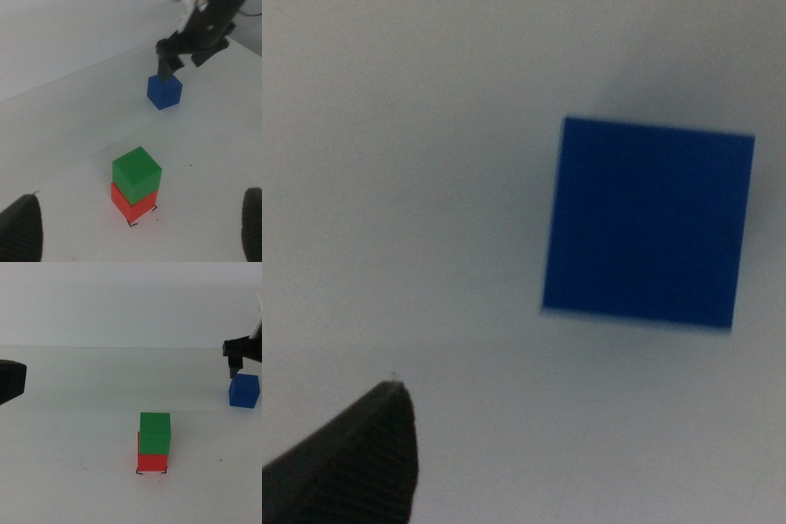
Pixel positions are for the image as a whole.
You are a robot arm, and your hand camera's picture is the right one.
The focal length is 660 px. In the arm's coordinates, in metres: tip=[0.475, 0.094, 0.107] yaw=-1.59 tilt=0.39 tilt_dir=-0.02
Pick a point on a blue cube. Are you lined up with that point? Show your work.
Blue cube: at (648, 223)
Spot straight below the gripper: (596, 373)
Error right in the picture: about 0.012 m
Error up in the picture: about 0.044 m
Picture right, in the arm's axes = (cos(yaw), sin(yaw)) = (cos(-1.59), sin(-1.59)) = (-0.019, -1.000)
Picture up, in the arm's axes = (-sin(yaw), cos(yaw)) = (1.000, -0.019)
Move = error right * picture right + error up * picture up = 0.012 * (-0.019, -1.000) + 0.044 * (1.000, -0.019) = (0.044, -0.013) m
Target = tip + move = (0.475, 0.094) + (0.044, -0.013) = (0.519, 0.081) m
Length of the move = sqrt(0.044^2 + (-0.013)^2) = 0.046 m
Lined up (within 0.02 m)? 0.046 >= 0.02, so no
